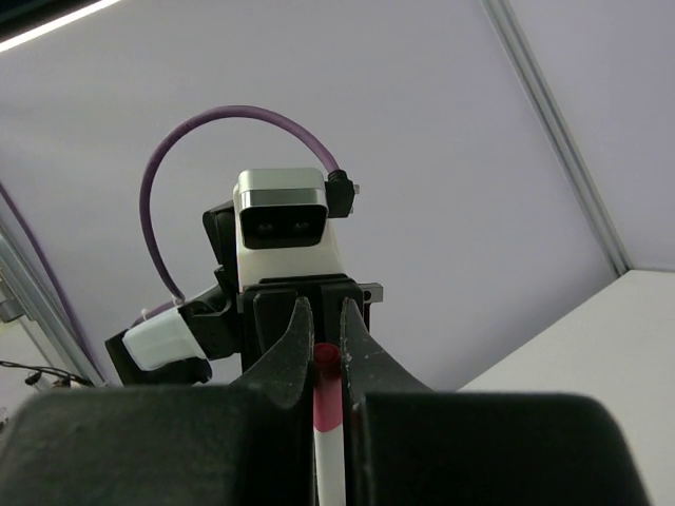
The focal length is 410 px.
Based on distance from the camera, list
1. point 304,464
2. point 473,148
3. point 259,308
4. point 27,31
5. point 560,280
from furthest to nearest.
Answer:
point 560,280, point 473,148, point 27,31, point 259,308, point 304,464

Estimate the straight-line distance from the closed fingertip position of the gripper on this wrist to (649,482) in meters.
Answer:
0.490

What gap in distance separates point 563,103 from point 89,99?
88.9 centimetres

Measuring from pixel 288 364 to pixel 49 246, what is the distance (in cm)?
74.7

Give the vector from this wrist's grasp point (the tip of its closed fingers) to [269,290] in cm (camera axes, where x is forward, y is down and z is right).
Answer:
(5.4, -0.3, -3.1)

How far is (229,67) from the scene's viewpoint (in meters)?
0.733

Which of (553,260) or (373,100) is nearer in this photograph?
(373,100)

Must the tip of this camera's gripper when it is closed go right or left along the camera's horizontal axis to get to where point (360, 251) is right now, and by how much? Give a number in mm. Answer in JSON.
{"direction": "right", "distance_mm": 49}

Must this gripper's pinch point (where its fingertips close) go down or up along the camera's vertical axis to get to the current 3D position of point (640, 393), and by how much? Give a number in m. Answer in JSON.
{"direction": "down", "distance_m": 0.165}

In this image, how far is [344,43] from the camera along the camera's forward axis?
2.548 feet

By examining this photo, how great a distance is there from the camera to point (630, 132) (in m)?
0.738

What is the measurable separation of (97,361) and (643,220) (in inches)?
41.27

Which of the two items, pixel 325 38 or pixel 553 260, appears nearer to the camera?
pixel 325 38

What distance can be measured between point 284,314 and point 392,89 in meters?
0.709

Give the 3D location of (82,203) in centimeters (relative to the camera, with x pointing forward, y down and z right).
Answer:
(68.4, -8.4, -42.2)

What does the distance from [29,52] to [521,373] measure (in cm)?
98.0

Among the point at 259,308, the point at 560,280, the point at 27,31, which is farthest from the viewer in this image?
the point at 560,280

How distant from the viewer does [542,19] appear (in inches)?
30.52

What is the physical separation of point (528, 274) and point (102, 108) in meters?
0.875

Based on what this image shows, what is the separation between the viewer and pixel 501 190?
0.859 m

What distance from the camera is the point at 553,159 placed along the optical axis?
881mm

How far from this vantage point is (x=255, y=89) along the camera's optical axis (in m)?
0.744

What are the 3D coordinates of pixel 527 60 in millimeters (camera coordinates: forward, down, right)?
(839, -397, 394)

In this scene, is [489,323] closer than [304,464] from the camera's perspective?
No

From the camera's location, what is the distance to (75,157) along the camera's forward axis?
67.9 cm

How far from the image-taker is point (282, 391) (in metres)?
0.073

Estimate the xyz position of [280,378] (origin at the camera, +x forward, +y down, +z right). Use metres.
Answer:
(0.081, 0.025, -0.011)
